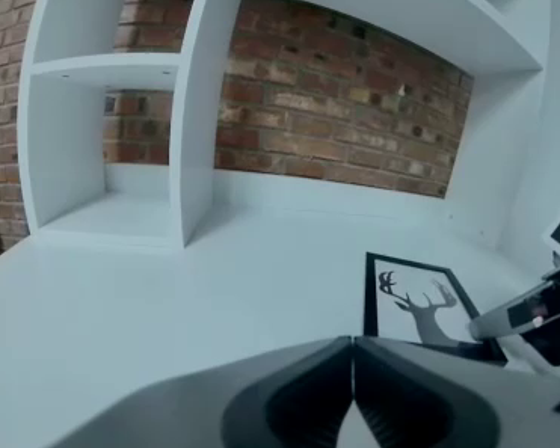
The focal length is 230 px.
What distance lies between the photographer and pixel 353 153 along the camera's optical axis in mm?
623

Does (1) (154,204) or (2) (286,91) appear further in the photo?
(2) (286,91)

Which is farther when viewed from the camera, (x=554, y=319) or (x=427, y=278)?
(x=427, y=278)

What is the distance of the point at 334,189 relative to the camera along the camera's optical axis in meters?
0.565

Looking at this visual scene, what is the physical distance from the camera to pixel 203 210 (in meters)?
0.462

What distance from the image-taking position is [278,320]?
22.2 centimetres

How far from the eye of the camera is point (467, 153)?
0.518m

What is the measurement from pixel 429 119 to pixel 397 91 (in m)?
0.152

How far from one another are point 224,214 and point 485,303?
498 millimetres

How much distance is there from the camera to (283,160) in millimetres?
617

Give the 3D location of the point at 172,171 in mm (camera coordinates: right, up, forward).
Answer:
(-143, 68, 304)

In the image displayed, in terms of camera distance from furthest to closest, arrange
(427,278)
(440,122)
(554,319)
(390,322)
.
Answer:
(440,122) → (427,278) → (390,322) → (554,319)

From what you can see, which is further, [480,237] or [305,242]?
[480,237]

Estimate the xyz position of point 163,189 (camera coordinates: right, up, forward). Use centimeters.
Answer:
(-27.2, 7.9, 53.6)

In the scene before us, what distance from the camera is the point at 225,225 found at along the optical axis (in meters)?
0.438

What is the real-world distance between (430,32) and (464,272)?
561 millimetres

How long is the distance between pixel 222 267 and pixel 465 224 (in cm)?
65.4

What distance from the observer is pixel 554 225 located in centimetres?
9.7

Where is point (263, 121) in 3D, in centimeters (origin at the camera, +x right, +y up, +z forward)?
(-5.2, 26.2, 57.6)

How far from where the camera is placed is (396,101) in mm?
570

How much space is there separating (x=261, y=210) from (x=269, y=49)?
0.406 m

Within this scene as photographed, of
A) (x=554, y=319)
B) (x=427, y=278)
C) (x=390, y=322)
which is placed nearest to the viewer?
(x=554, y=319)

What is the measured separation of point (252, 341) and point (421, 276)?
0.267 m
